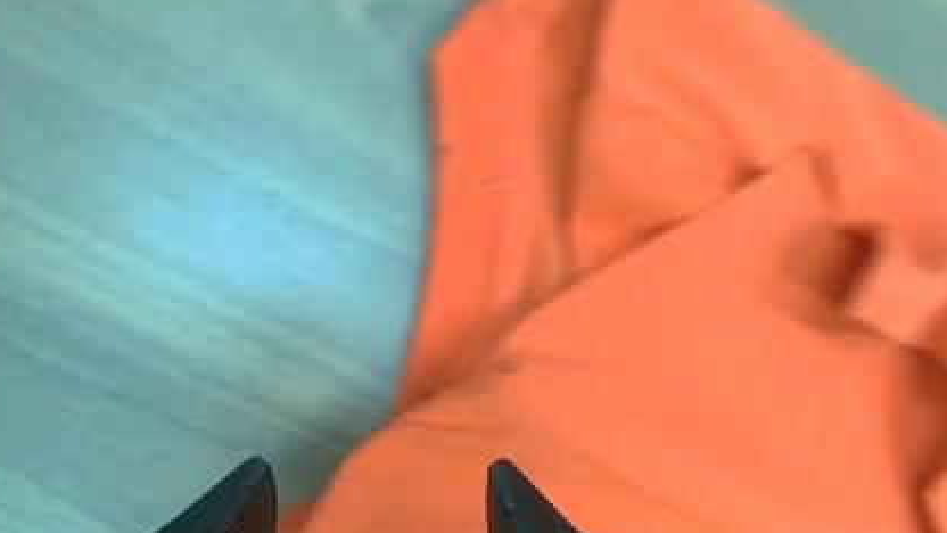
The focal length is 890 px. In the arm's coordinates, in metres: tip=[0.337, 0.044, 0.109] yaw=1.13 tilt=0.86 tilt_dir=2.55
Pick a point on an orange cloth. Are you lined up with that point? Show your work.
Orange cloth: pixel (804, 356)
Spot straight below the gripper: (331, 426)
Gap right in the picture ~ 0.140 m
Gap up in the picture ~ 0.019 m
Picture right, in the arm's axes = (cos(yaw), sin(yaw)) = (cos(1.13), sin(1.13)) = (0.427, 0.904)
Picture up, in the arm's axes = (-sin(yaw), cos(yaw)) = (-0.904, 0.427)
Move = gap right * picture right + gap up * picture up = 0.140 * (0.427, 0.904) + 0.019 * (-0.904, 0.427) = (0.043, 0.135) m
Target = tip + move = (0.337, 0.044) + (0.043, 0.135) = (0.380, 0.179) m
Distance to move = sqrt(0.043**2 + 0.135**2) = 0.142 m
Lined up (within 0.02 m)? 0.142 >= 0.02, so no
